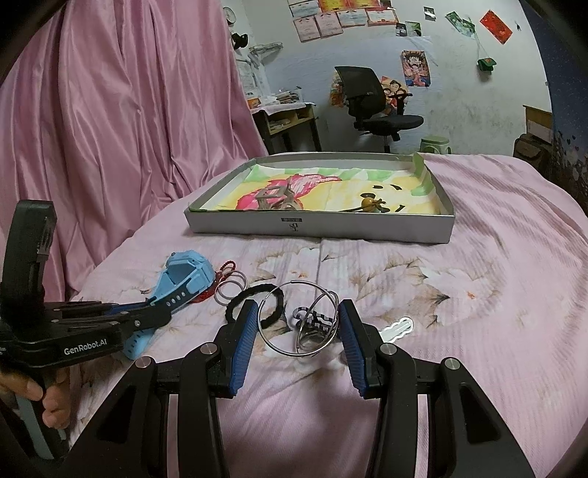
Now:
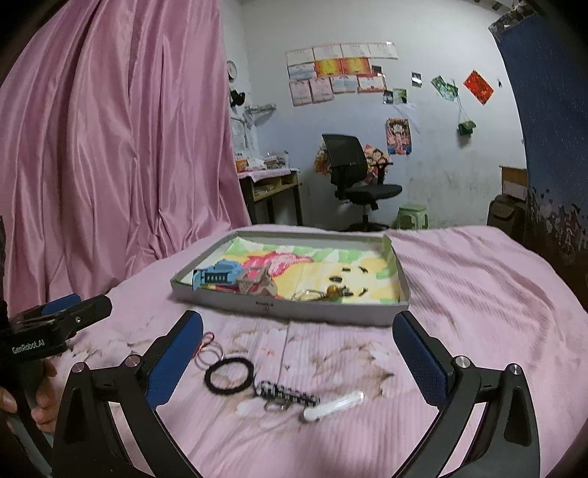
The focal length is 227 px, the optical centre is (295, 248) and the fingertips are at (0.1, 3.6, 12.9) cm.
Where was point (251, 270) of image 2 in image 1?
[273, 189]
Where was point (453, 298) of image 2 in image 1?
[496, 218]
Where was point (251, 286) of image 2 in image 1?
[275, 203]
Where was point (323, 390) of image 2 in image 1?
[370, 316]
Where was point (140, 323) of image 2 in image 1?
[155, 265]
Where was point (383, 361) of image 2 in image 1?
[435, 280]
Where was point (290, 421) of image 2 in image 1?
[329, 361]
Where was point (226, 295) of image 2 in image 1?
[246, 214]
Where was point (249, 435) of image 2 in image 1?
[281, 381]
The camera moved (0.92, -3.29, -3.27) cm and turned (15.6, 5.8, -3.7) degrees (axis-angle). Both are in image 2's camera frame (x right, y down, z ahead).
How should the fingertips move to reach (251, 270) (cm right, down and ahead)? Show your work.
Same point in image 1: (273, 189)
Lens distortion: too large to triangulate
Depth by eye ≈ 34.8 cm
Right of the camera ≈ -7.0 cm
Down from the camera ≈ 3.6 cm
From the fingertips = (right, down, depth) − fingertips = (-7.0, 3.6, 34.8) − (0.1, 3.6, 12.9) = (-7.1, 0.0, 21.9) cm
Between the fingers? no
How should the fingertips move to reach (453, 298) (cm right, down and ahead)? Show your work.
Same point in image 1: (496, 218)
Lens distortion: too large to triangulate
Depth by eye ≈ 24.8 cm
Right of the camera ≈ 21.5 cm
Down from the camera ≈ 6.9 cm
From the fingertips = (right, down, depth) − fingertips = (21.5, 6.9, 24.8) − (0.1, 3.6, 12.9) = (21.4, 3.3, 11.9) cm
Between the fingers? no
